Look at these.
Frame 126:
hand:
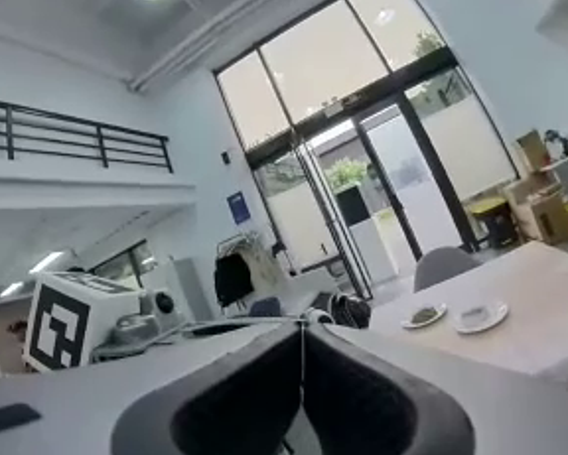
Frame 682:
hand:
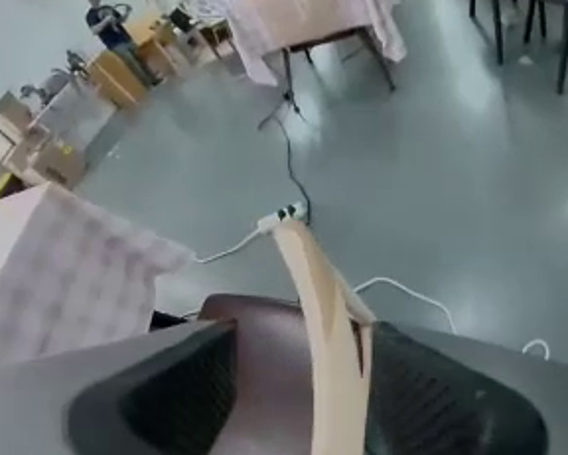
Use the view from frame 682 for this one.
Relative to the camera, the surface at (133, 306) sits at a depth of 2.2 feet.
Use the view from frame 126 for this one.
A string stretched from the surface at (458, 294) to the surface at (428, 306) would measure 0.4 feet.
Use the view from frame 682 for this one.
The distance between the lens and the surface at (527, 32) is 3.1 feet.
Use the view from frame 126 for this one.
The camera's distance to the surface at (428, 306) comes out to 3.1 feet.
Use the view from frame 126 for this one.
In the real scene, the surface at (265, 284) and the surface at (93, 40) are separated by 14.9 feet, point to point.
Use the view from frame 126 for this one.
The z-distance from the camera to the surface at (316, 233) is 13.5 feet.
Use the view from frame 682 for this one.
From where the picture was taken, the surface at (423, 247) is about 2.8 feet away.
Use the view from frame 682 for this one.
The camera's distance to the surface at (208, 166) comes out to 5.5 feet.
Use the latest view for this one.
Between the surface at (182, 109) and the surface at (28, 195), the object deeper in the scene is the surface at (182, 109).
